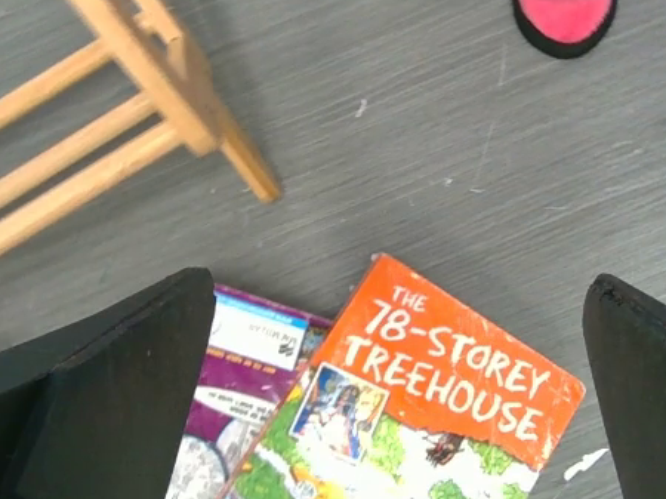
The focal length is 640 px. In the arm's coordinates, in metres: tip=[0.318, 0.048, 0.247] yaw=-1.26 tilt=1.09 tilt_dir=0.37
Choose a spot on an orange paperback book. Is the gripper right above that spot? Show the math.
Orange paperback book: pixel (394, 462)
Where the gripper would land: (441, 317)
Offset right in the picture ≈ -0.024 m
Offset up in the picture ≈ -0.071 m
Picture right, in the arm's axes = (cos(yaw), sin(yaw)) = (cos(-1.26), sin(-1.26)) = (0.306, -0.952)
Picture up, in the arm's axes = (-sin(yaw), cos(yaw)) = (0.952, 0.306)
Move = offset right * picture right + offset up * picture up = -0.024 * (0.306, -0.952) + (-0.071) * (0.952, 0.306) = (-0.075, 0.001) m
New position = tip + move = (0.318, 0.048) + (-0.075, 0.001) = (0.243, 0.049) m
Distance to move = sqrt((-0.075)^2 + 0.001^2) = 0.075 m
Lined up (within 0.02 m)? 0.075 >= 0.02, so no
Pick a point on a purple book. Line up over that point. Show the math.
Purple book: pixel (264, 333)
Where the gripper would land: (441, 317)
Offset right in the picture ≈ -0.100 m
Offset up in the picture ≈ -0.008 m
Picture right, in the arm's axes = (cos(yaw), sin(yaw)) = (cos(-1.26), sin(-1.26)) = (0.306, -0.952)
Picture up, in the arm's axes = (-sin(yaw), cos(yaw)) = (0.952, 0.306)
Move = offset right * picture right + offset up * picture up = -0.100 * (0.306, -0.952) + (-0.008) * (0.952, 0.306) = (-0.038, 0.093) m
New position = tip + move = (0.318, 0.048) + (-0.038, 0.093) = (0.280, 0.141) m
Distance to move = sqrt((-0.038)^2 + 0.093^2) = 0.100 m
Lined up already (within 0.02 m)? 0.100 >= 0.02, so no
